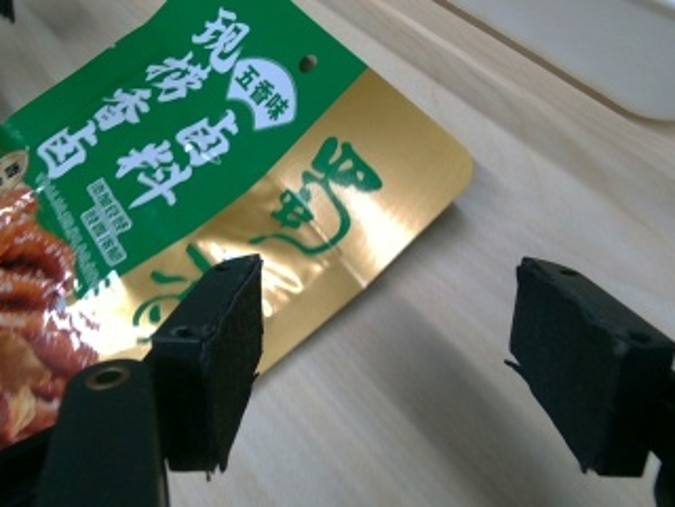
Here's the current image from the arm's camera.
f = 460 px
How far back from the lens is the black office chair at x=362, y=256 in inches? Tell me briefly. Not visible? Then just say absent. absent
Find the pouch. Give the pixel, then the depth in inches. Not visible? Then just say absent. x=214, y=180, 6.8 in
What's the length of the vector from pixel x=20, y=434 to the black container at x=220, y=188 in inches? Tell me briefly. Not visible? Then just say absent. absent
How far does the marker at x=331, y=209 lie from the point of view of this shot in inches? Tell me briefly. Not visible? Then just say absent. absent
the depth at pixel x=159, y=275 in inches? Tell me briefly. Measured from the camera, pixel x=159, y=275 is 6.4 in away.
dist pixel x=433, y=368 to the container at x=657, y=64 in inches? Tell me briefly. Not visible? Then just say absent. Pixel x=433, y=368 and the container at x=657, y=64 sit about 4.2 in from each other.
